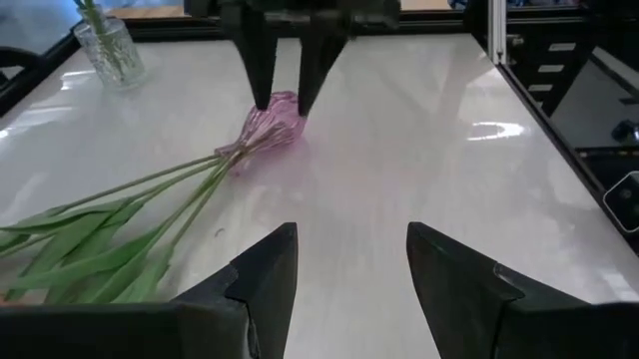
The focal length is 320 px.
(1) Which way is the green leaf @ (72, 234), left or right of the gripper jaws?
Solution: It's left for the green leaf @ (72, 234).
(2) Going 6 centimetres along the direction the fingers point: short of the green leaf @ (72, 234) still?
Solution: Yes
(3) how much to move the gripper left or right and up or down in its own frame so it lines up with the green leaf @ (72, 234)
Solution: Move the gripper 22.9 centimetres left and 8.3 centimetres down.
